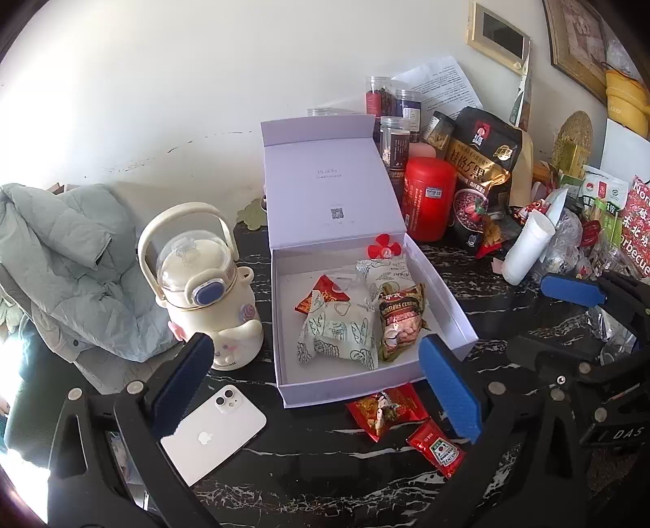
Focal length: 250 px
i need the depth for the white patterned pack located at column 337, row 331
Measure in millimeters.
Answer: 265 millimetres.
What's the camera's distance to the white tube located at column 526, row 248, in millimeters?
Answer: 312 millimetres.
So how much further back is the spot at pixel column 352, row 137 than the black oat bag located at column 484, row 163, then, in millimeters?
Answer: 108 millimetres.
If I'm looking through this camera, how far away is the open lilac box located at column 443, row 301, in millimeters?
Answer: 301 millimetres.
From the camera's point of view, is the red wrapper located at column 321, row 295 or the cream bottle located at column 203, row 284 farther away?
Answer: The red wrapper.
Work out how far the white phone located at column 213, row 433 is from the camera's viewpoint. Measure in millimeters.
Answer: 207 millimetres.
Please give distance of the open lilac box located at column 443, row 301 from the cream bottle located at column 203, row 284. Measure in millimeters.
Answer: 287 millimetres.
